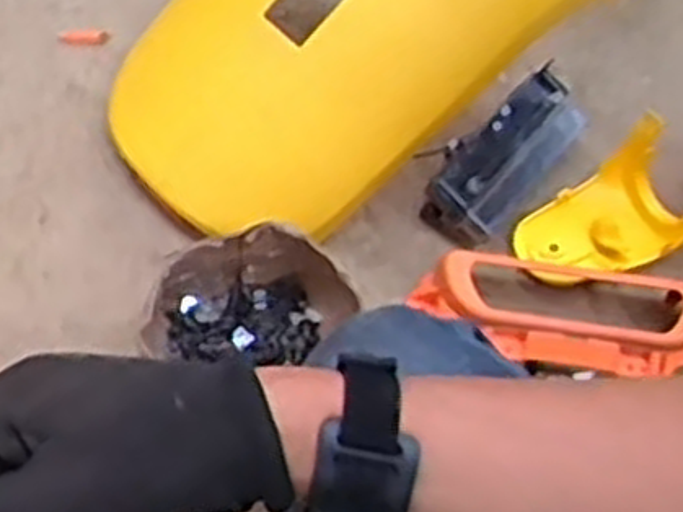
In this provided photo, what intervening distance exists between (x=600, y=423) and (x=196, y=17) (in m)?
0.707

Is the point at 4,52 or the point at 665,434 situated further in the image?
the point at 4,52

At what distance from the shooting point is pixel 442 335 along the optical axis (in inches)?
20.17

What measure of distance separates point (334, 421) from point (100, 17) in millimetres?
849

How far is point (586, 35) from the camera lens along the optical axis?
47.54 inches

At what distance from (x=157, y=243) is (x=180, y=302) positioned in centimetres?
6.2

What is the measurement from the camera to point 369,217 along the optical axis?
41.99 inches

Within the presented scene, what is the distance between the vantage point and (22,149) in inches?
42.26

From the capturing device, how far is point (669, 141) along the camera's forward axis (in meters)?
1.169

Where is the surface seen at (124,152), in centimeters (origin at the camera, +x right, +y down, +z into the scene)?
(-19.8, -9.4, 104.8)

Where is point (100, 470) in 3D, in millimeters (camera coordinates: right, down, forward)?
(-83, 74, 401)

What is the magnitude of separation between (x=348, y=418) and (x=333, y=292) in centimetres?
54.1

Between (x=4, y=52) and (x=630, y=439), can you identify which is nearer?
(x=630, y=439)

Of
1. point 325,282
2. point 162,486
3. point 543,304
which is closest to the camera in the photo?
point 162,486

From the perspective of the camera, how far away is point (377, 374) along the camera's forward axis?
0.424 meters

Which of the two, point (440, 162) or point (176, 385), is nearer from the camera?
point (176, 385)

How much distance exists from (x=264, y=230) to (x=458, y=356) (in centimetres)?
45.8

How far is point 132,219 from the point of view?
1.036 metres

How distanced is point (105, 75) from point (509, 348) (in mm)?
467

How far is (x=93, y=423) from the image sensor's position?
41.1 cm

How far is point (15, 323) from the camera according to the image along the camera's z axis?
977mm

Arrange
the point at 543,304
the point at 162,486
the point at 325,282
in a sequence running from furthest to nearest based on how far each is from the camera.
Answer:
the point at 543,304 > the point at 325,282 > the point at 162,486

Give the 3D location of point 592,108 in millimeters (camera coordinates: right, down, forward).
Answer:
(249, -148, 1177)
